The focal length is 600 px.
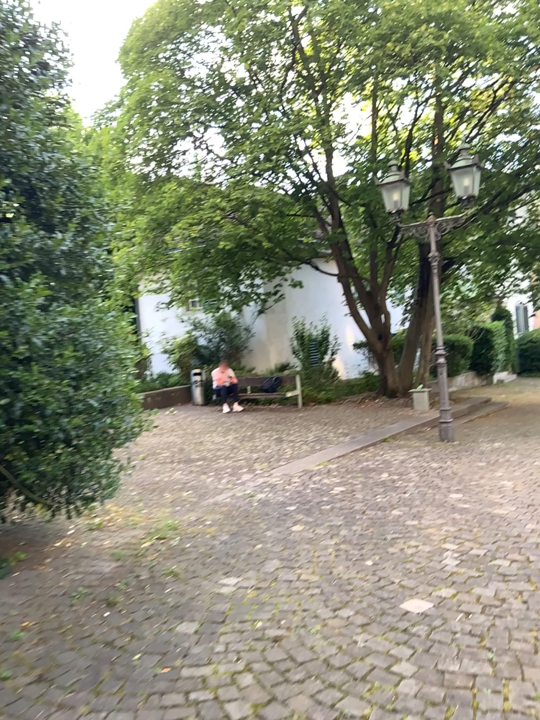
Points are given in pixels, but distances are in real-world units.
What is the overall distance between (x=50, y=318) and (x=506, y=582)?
2.79 meters

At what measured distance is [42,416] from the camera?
3.46 meters

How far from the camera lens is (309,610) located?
2969mm

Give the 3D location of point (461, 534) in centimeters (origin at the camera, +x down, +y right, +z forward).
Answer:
(121, 128, 400)

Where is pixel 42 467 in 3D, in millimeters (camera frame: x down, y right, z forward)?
(645, -1273, 3387)

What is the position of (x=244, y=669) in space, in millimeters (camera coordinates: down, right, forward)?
(1283, -97, 2436)

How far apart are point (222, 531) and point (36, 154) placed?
281cm

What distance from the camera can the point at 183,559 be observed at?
3.82 metres

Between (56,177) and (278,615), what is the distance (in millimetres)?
2614

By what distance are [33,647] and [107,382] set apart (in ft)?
4.84

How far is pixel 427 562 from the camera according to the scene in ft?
11.5

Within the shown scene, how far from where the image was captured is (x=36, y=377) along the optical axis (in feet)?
10.5

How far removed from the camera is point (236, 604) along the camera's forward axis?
3086mm

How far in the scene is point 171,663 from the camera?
2521mm

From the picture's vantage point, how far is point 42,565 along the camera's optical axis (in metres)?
3.78

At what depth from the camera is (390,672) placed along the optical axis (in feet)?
7.75
